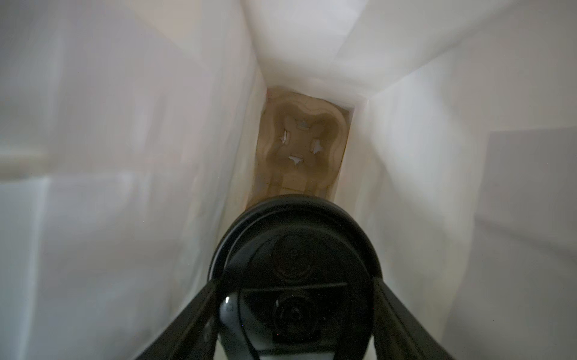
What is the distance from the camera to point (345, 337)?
8.5 centimetres

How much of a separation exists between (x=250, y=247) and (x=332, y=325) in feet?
0.152

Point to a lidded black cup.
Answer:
(295, 250)

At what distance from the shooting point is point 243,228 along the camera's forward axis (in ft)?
0.289

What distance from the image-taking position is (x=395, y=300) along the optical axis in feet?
0.263

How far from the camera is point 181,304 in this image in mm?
141

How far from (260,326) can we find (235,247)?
0.032 metres

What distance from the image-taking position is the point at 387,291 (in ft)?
0.278

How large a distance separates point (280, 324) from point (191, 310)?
35mm

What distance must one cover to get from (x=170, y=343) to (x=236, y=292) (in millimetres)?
26

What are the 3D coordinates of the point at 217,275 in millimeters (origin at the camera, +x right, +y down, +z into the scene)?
(-34, 41, 90)

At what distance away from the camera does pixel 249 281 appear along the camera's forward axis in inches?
3.29

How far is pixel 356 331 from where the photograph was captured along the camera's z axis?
8.6 centimetres

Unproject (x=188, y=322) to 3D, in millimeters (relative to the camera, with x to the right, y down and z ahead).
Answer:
(-36, 47, 69)

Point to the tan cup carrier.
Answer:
[299,140]

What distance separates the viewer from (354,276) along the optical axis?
85 millimetres
